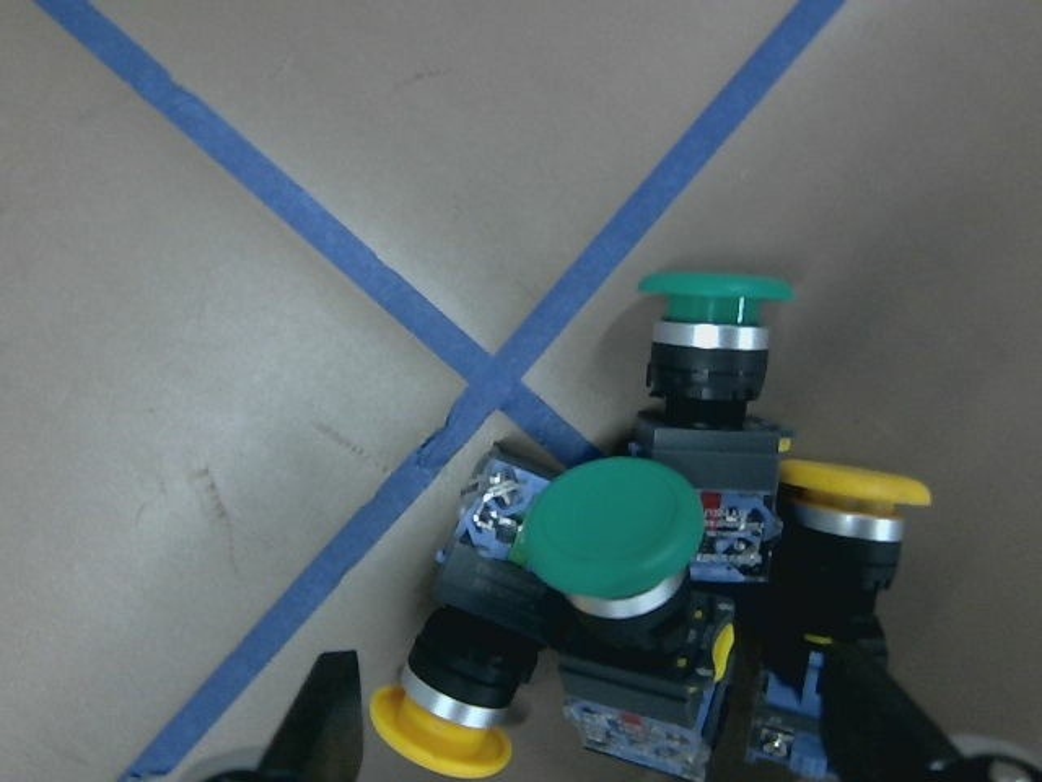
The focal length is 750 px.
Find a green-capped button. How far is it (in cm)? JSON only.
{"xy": [612, 528], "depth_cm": 16.0}
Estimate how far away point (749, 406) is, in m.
0.22
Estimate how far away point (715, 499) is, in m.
0.19
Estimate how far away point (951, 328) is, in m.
0.21
